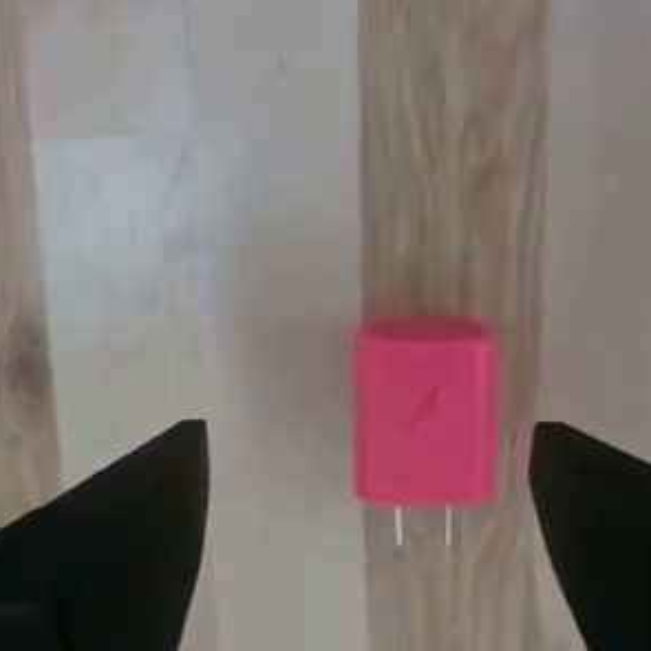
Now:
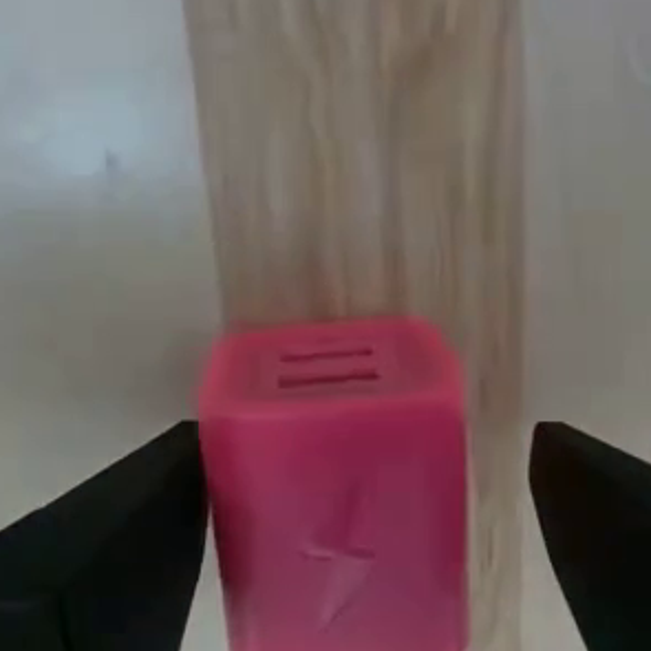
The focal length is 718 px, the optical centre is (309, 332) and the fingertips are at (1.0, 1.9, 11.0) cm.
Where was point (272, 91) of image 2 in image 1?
[403, 183]
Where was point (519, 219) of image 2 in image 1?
[540, 265]
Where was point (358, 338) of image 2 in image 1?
[441, 328]
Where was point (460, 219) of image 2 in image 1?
[505, 262]
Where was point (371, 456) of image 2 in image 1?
[445, 372]
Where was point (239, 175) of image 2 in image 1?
[379, 226]
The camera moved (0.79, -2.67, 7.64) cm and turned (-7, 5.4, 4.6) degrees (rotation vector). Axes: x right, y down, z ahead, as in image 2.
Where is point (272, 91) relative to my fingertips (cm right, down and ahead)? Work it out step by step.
In image 1: (403, 183)
Lens distortion: small
With the camera's turn undone = (403, 183) rotated by (7, -5.4, -4.6) degrees = (321, 86)
Shift in x = 321 - 272 = 49 px
Pixels from centre = 321 - 309 = 12 px
Depth = (focal length * move right - pixels from centre * move ahead) / shift = (718 * 0.79 - 12 * 7.64) / 49 = (567.22 - 91.68) / 49 = 475.54 / 49 = 9.7 cm
Right of the camera = (x - centre x) * depth / focal length = (272 - 309) * 9.7 / 718 = -0.5 cm
Down from the camera = (y - centre y) * depth / focal length = (91 - 332) * 9.7 / 718 = -3.3 cm
From the fingertips = (right, down, depth) - fingertips = (-0.5, -3.3, 9.7) - (1.0, 1.9, 11.0) = (-1.5, -5.2, -1.3) cm
If I closed now, would that point be between the fingertips? no
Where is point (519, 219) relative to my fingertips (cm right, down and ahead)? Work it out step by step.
In image 1: (540, 265)
Lens distortion: small
With the camera's turn undone = (540, 265) rotated by (7, -5.4, -4.6) degrees = (462, 162)
Shift in x = 462 - 519 = -57 px
Pixels from centre = 462 - 309 = 153 px
Depth = (focal length * move right - pixels from centre * move ahead) / shift = (718 * 0.79 - 153 * 7.64) / (-57) = (567.22 - 1168.92) / (-57) = -601.7 / (-57) = 10.6 cm
Right of the camera = (x - centre x) * depth / focal length = (519 - 309) * 10.6 / 718 = 3.1 cm
Down from the camera = (y - centre y) * depth / focal length = (219 - 332) * 10.6 / 718 = -1.7 cm
From the fingertips = (right, down, depth) - fingertips = (3.1, -1.7, 10.6) - (1.0, 1.9, 11.0) = (2.1, -3.6, -0.4) cm
If I closed now, would that point be between the fingertips? no
